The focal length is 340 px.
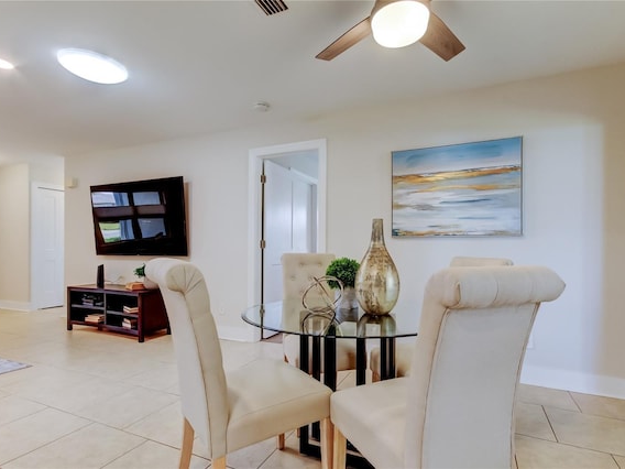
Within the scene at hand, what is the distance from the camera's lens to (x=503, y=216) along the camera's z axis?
2.67 metres

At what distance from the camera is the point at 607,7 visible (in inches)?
71.6

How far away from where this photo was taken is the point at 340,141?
336cm

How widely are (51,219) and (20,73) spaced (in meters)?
4.23

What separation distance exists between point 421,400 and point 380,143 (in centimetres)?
262

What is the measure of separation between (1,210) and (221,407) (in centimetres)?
699

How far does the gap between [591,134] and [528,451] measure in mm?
2195

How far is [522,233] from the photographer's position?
2.64m

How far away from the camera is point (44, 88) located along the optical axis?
287 cm

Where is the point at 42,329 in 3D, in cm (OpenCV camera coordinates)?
(-341, 120, 438)

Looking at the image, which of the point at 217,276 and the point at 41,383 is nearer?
the point at 41,383

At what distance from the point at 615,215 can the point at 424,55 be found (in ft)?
5.79

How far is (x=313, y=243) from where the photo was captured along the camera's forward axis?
18.4 feet

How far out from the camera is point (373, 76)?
263 centimetres

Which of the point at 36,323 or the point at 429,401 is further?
the point at 36,323

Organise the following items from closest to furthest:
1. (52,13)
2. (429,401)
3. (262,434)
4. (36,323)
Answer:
(429,401)
(262,434)
(52,13)
(36,323)

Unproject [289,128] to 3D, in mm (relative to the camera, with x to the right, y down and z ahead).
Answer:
(-236, -1123, 3625)

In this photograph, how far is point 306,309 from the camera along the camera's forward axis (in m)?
1.97

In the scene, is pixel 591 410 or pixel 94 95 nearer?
pixel 591 410

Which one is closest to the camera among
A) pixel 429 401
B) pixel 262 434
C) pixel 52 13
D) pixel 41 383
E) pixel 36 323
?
pixel 429 401

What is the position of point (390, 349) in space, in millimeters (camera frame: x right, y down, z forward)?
(403, 595, 1767)

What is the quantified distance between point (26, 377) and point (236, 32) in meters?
3.06

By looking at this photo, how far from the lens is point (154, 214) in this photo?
4260 millimetres
